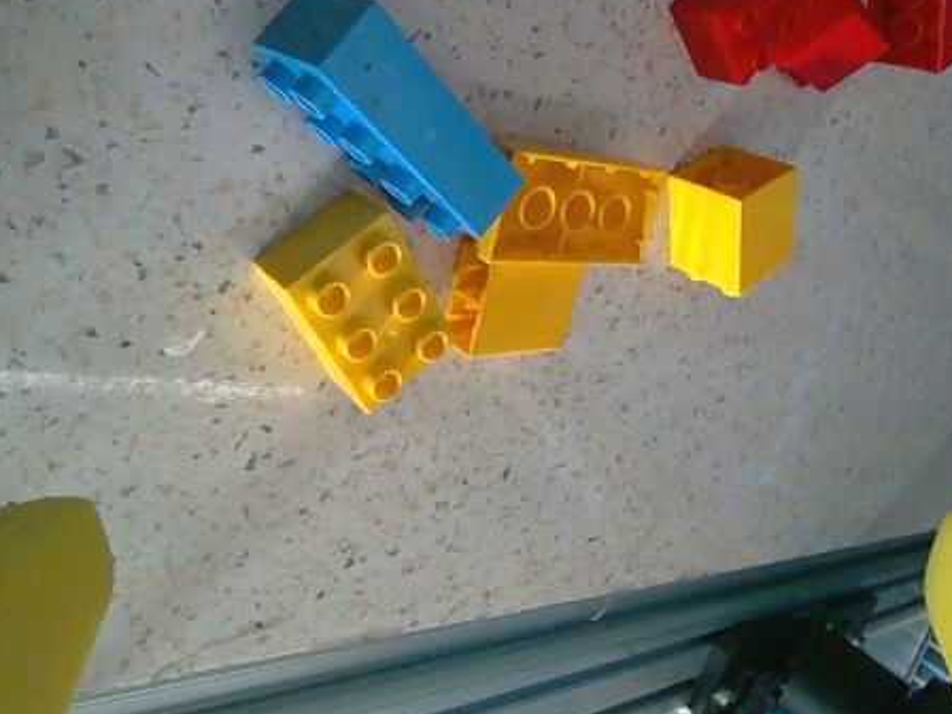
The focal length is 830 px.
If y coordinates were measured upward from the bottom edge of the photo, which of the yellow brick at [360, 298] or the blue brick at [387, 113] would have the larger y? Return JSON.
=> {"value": "the blue brick"}
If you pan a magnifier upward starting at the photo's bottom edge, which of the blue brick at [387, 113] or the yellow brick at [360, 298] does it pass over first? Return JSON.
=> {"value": "the yellow brick"}
